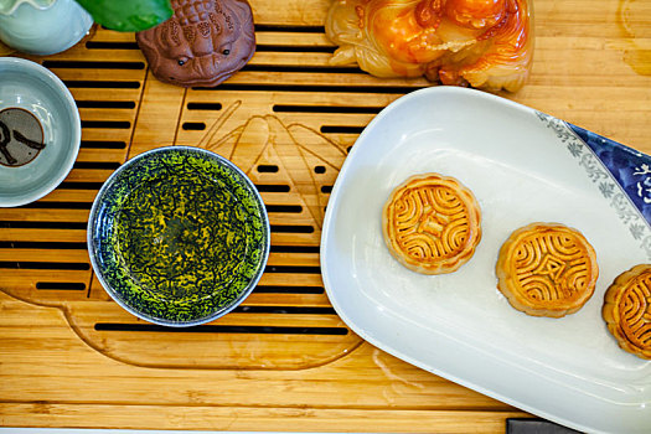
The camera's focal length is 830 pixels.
(1) Width of the blue rim of bowl at (x=94, y=227) please.
(A) 88 mm
(B) 129 mm
(C) 40 mm
(D) 60 mm
Solution: (A) 88 mm
(2) For my lab report, what is the width of the golden brown mooncake at (x=432, y=223)?
(A) 33 mm
(B) 51 mm
Solution: (B) 51 mm
